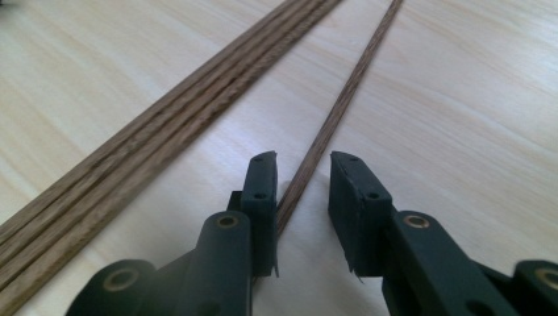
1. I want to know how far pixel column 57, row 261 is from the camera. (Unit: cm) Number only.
10.4
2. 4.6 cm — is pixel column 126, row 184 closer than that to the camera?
No.
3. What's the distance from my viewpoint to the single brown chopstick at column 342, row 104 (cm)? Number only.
13.2
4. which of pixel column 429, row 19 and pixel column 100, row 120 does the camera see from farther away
pixel column 429, row 19
